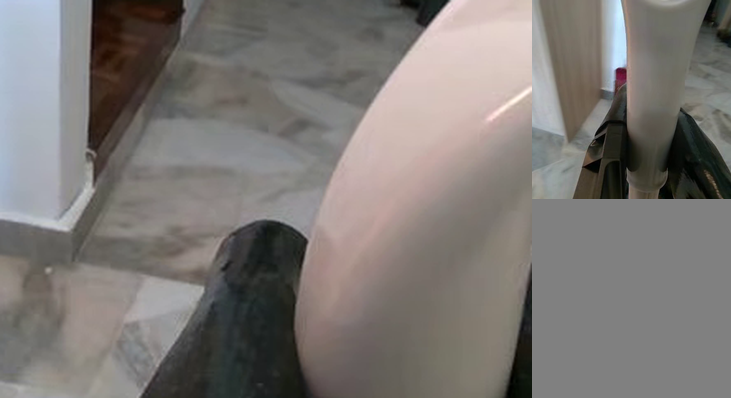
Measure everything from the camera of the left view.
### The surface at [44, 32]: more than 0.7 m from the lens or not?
yes

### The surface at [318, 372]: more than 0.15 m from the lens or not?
no

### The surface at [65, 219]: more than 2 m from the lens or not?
no

